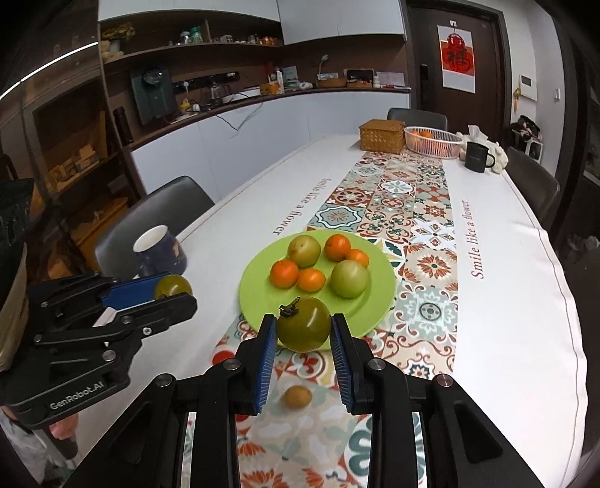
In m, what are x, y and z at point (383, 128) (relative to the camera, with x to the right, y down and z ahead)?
(0.296, -0.481, 0.724)

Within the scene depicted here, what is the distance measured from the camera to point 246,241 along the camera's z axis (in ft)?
1.462

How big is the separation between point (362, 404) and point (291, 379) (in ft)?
0.640

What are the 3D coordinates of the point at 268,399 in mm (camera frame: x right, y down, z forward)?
(-38, 155, 219)

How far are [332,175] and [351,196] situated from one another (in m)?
0.146

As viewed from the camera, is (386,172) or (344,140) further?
(344,140)

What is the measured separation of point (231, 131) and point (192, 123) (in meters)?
0.273

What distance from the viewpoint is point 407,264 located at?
34.2 centimetres

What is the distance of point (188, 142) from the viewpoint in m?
0.917

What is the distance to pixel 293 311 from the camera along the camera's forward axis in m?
0.113

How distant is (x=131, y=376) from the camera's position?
0.241 meters

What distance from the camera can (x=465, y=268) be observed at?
314mm

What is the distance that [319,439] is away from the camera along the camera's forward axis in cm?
18.0

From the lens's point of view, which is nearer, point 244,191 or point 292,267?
point 292,267

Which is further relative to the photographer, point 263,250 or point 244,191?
point 244,191

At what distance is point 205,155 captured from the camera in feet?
3.393

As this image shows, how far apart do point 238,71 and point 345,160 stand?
5.185 feet

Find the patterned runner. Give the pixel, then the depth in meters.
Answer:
(424,263), 0.338 meters
